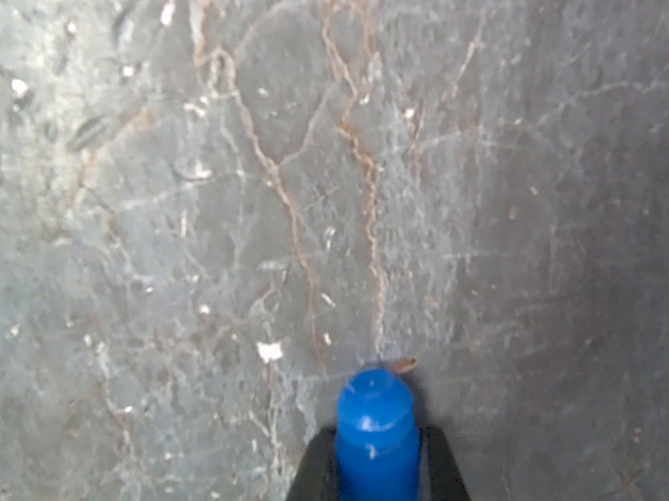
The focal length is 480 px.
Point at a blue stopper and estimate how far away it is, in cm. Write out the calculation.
Location: (379, 437)
Edges: (336, 446), (419, 446)
Span in the image = 419 - 336 = 83 px
Actual span ≈ 1.5 cm
Depth = focal length × actual span / span in the image = 480 × 1.5 / 83 = 8.7 cm
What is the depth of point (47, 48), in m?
0.076
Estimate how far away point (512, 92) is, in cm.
8.2
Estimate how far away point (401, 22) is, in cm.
7.8
